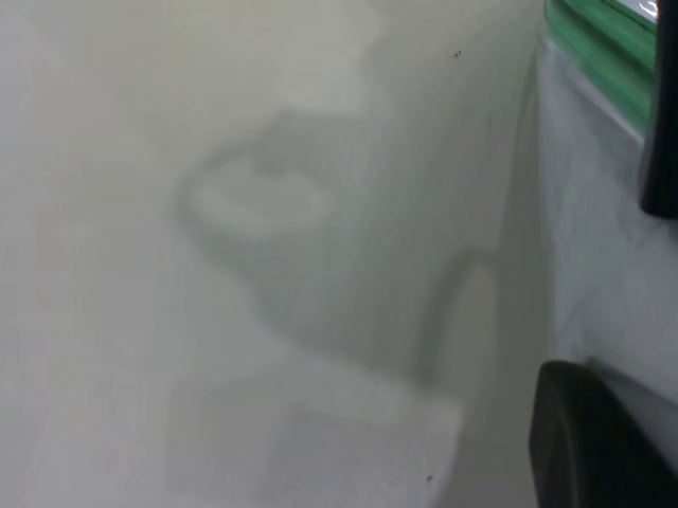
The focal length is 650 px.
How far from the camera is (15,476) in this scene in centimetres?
17.6

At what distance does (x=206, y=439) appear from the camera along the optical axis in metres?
0.182

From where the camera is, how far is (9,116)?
0.226 meters

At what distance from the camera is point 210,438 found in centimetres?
18.2
